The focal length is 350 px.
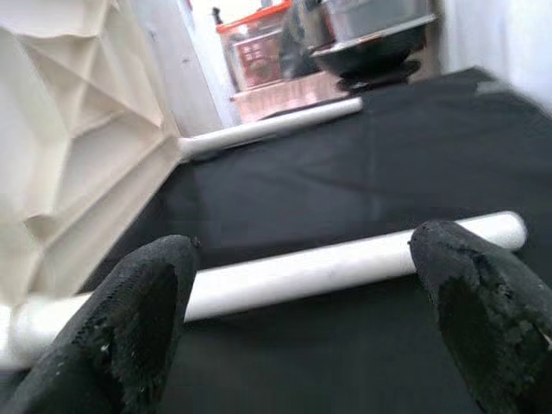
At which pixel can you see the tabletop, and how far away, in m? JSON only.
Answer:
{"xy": [78, 129], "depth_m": 0.388}

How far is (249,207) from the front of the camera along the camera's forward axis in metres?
0.431

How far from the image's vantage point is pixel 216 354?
23.5cm

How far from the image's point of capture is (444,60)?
3.355 feet

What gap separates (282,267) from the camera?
0.242 metres

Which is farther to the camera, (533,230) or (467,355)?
(533,230)

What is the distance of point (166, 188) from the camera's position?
0.586 meters

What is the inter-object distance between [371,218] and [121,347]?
291 millimetres

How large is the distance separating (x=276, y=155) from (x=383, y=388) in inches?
17.36

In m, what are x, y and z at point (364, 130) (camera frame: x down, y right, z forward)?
(-0.120, 0.144, 0.569)

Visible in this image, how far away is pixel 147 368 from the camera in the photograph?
0.068 m

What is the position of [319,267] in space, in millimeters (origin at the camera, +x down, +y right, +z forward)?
(43, 29, 237)

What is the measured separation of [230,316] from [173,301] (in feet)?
0.634

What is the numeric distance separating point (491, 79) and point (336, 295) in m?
0.549

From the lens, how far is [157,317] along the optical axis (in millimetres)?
72

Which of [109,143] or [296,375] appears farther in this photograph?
[109,143]

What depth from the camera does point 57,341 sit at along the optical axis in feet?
0.197

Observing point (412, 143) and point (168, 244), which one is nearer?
point (168, 244)

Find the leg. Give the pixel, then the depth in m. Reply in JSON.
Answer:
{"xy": [329, 263], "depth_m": 0.237}
